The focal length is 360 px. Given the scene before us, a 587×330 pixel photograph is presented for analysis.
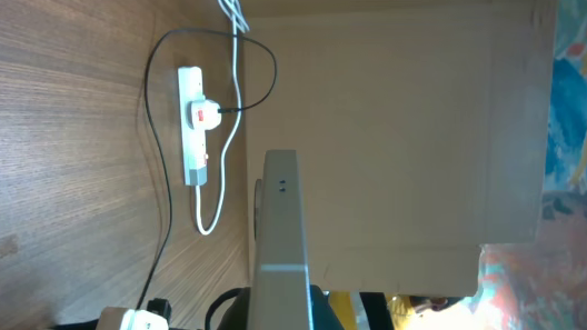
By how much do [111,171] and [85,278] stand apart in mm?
124

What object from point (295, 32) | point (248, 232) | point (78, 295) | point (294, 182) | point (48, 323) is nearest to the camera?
point (294, 182)

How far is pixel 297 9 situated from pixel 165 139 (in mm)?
552

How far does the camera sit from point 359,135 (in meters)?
0.98

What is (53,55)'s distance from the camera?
1.097ft

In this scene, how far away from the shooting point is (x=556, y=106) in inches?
88.73

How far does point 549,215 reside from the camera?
2.33 meters

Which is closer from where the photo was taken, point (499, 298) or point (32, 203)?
point (32, 203)

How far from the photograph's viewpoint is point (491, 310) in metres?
2.47

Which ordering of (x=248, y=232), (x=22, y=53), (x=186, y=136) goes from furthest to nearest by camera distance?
(x=248, y=232), (x=186, y=136), (x=22, y=53)

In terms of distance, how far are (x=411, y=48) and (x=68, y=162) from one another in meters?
0.84

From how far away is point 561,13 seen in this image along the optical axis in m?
2.20

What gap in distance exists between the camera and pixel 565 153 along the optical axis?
2.28 m

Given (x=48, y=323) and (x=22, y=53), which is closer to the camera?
(x=22, y=53)

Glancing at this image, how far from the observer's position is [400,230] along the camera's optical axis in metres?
1.01

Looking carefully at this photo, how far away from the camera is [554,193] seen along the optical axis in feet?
7.59

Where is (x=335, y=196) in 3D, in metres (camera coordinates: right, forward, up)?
(0.115, 1.012, -0.087)

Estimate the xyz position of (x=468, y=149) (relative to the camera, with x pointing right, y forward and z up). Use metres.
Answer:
(0.458, 0.961, 0.040)

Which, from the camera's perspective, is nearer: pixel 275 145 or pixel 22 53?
pixel 22 53

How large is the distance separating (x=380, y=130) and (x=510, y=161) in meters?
0.34

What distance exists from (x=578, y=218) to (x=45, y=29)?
2884mm

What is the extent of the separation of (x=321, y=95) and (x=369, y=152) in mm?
202

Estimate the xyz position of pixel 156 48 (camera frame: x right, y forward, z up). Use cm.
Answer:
(-20.2, 52.7, 17.2)
